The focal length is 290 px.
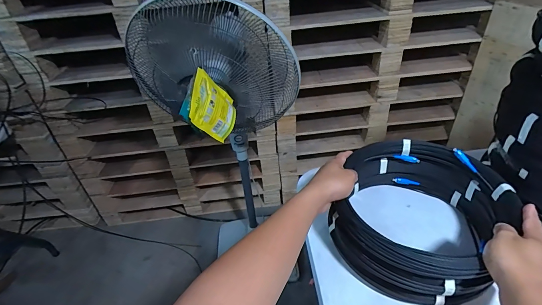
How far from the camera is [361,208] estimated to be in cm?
59.5

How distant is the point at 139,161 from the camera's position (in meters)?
1.43

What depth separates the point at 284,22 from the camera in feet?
3.53

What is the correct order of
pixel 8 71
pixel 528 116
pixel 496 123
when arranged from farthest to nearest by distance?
pixel 8 71, pixel 496 123, pixel 528 116

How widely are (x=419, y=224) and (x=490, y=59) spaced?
949mm

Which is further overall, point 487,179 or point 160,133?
point 160,133

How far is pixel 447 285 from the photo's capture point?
1.314ft

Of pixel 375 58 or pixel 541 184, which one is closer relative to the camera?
pixel 541 184

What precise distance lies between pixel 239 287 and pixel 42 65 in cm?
117.0

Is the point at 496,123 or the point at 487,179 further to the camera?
the point at 496,123

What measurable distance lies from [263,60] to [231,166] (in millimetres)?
789

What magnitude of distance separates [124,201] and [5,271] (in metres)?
0.54

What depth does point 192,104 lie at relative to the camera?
0.59 meters

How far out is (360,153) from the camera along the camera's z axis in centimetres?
57.3

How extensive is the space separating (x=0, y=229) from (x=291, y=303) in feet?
5.27

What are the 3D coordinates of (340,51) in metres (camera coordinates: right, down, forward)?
(0.277, -0.400, 1.152)

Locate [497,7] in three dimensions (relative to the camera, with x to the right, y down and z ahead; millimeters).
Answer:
(832, -533, 1066)

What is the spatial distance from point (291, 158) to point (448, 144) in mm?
775

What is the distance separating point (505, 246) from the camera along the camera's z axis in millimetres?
356

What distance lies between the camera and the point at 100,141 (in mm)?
1335

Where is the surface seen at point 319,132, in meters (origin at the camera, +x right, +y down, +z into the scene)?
(0.237, -0.098, 1.417)

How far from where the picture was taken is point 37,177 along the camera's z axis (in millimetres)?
1445

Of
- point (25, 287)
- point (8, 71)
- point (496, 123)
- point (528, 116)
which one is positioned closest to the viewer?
point (528, 116)
